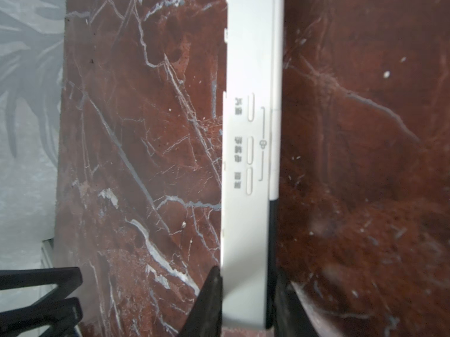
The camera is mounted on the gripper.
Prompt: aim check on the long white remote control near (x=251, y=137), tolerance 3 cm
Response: no

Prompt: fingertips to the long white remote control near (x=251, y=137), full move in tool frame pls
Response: 0.4 cm to the right, 6.0 cm up, 1.2 cm forward

